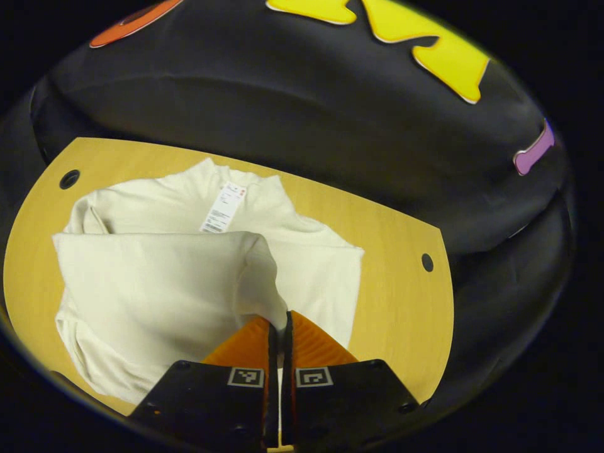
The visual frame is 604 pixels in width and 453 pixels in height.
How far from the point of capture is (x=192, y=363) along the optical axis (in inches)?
2.21

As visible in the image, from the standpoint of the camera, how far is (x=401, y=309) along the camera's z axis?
0.335 metres

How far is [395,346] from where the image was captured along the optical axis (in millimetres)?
288

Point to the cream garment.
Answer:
[316, 264]

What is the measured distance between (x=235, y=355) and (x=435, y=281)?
20.31 inches

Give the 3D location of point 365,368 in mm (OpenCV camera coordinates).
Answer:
(29, 67, 61)

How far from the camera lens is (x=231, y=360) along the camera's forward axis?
0.071 metres

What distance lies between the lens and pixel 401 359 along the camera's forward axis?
0.904 ft

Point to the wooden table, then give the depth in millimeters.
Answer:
(392,302), 337 millimeters

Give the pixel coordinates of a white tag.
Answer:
(223, 207)

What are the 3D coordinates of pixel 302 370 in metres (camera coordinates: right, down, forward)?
(0.002, 0.067, 0.063)

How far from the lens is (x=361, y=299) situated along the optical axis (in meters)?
0.316

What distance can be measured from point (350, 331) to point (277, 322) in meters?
0.211

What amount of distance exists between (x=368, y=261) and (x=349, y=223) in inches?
3.65

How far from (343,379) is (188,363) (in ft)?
0.213

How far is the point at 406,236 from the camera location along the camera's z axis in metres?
0.448

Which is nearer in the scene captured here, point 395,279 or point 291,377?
point 291,377

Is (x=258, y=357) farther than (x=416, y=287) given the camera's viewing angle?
No

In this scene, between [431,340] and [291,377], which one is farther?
[431,340]

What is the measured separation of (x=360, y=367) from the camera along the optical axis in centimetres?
6.2
